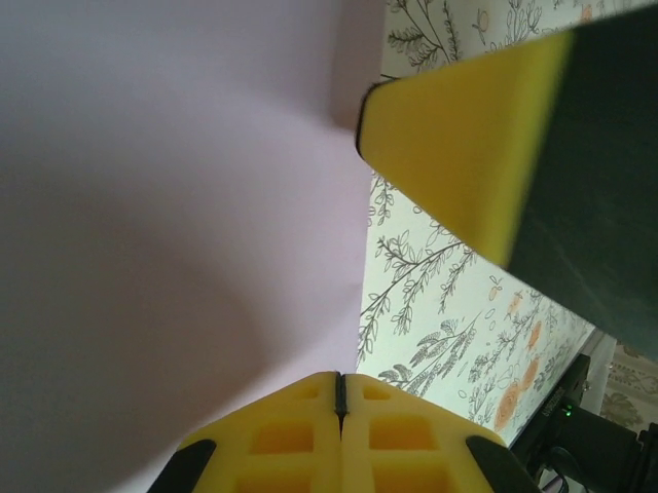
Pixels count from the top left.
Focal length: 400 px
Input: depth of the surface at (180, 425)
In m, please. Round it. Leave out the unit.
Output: 0.10
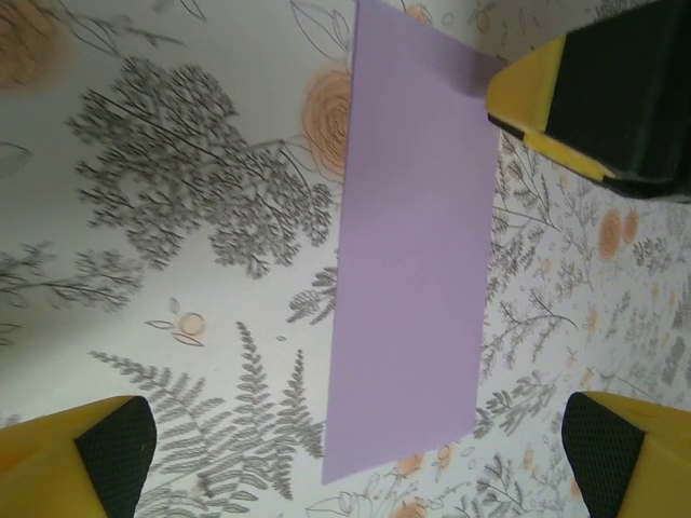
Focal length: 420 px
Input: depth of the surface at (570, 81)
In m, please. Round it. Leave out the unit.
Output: 0.15
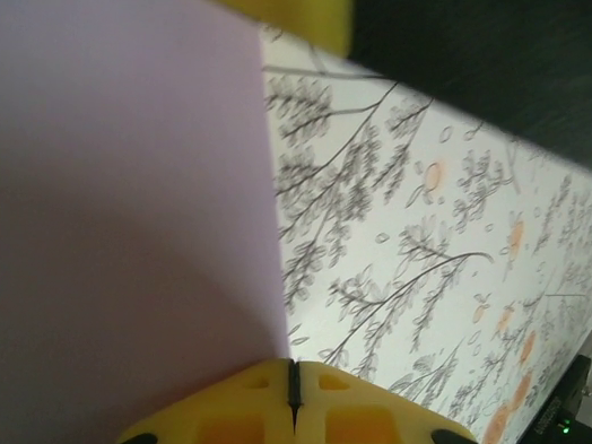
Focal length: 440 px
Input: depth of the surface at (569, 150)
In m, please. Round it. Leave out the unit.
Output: 0.04
